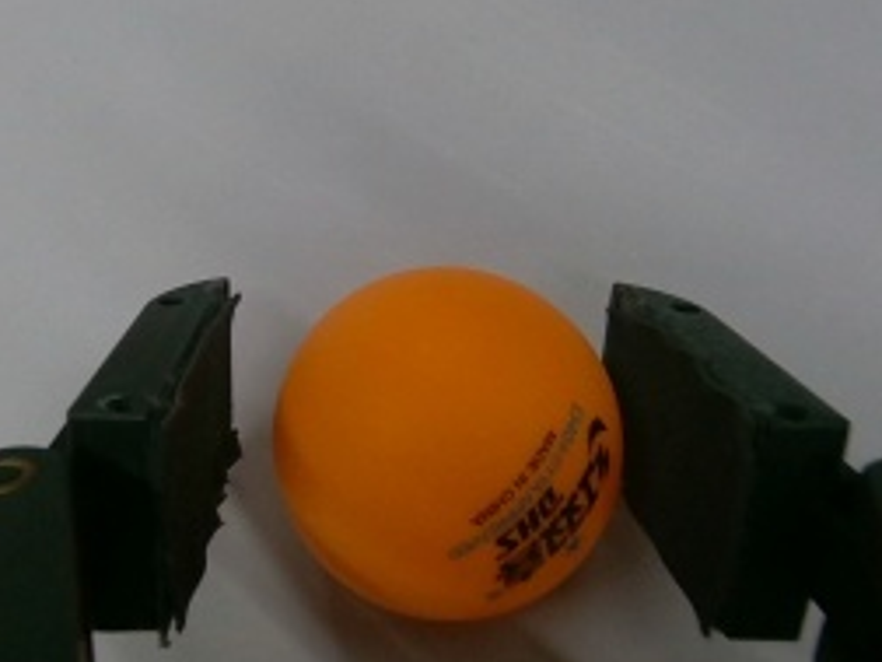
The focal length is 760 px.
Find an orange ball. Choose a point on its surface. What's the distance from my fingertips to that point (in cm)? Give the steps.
Where the fingertips would meet: pixel (401, 324), depth ≈ 11.2 cm
Orange ball: pixel (442, 443), depth ≈ 7.6 cm
Forward = object depth - fingertip depth = 7.6 - 11.2 = -3.6 cm
Right of the fingertips ≈ 0.1 cm
Down from the fingertips ≈ 1.0 cm
Straight-line distance = √(forward² + right² + down²) = √((-3.6)² + 0.1² + 1.0²) = 3.7 cm
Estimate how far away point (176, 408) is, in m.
0.069
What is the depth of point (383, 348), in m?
0.082
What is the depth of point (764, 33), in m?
0.140
